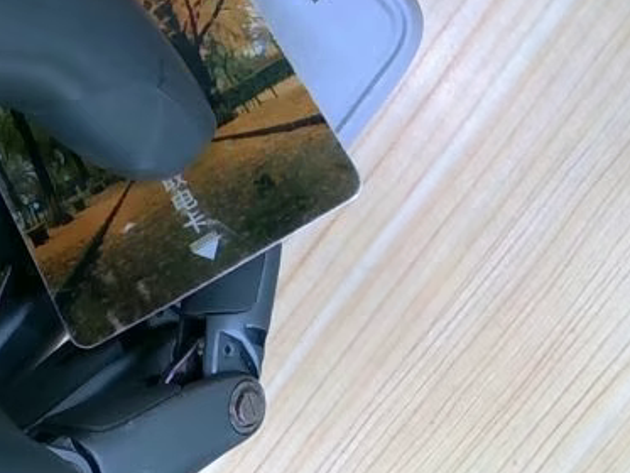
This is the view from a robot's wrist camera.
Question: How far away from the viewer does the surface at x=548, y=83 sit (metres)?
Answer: Relative to the camera, the surface at x=548, y=83 sits at a depth of 0.224 metres.

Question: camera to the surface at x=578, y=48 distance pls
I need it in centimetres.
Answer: The surface at x=578, y=48 is at a depth of 22.5 centimetres.

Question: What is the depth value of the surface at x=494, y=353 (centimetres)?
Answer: From the lens, the surface at x=494, y=353 is about 24.4 centimetres away.

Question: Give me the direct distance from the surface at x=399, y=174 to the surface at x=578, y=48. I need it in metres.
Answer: The actual distance between the surface at x=399, y=174 and the surface at x=578, y=48 is close to 0.065 metres.

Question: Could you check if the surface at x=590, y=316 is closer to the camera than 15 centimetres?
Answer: no

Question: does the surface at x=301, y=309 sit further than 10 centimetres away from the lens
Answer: yes

